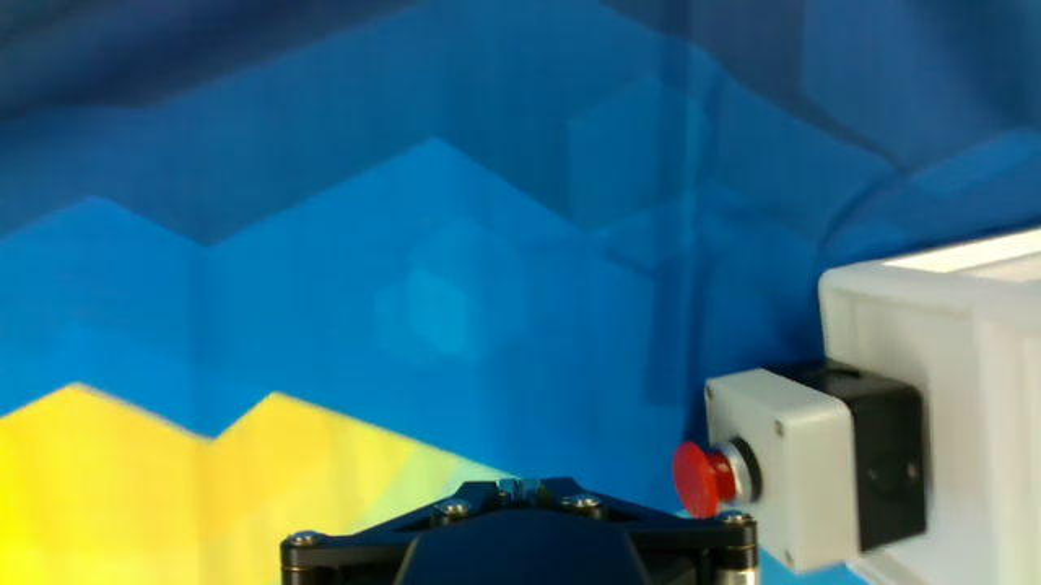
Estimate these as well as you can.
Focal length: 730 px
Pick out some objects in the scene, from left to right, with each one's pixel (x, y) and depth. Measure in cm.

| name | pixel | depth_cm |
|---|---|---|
| red emergency stop button | [703, 481] | 33.2 |
| white plastic box | [960, 325] | 30.9 |

